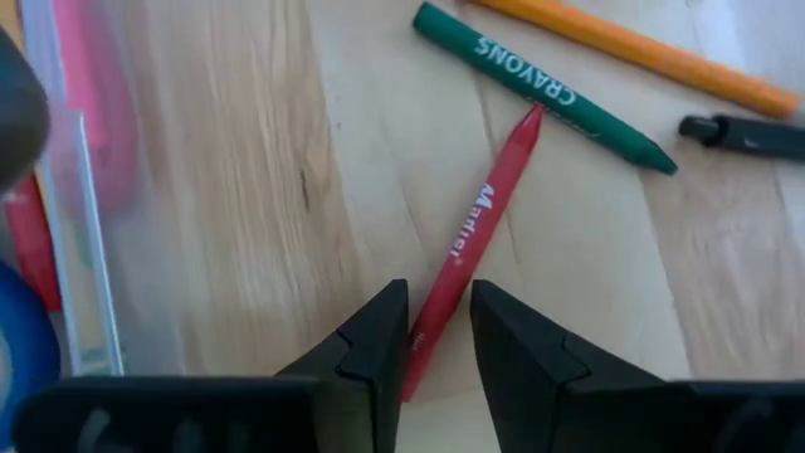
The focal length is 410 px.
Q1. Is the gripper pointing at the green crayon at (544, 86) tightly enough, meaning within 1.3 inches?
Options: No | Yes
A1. No

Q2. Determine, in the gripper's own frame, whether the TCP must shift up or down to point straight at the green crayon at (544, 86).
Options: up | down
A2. up

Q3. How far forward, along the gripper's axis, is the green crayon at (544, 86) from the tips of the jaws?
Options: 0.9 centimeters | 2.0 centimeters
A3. 0.9 centimeters

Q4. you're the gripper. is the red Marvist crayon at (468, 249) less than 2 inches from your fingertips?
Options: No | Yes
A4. Yes

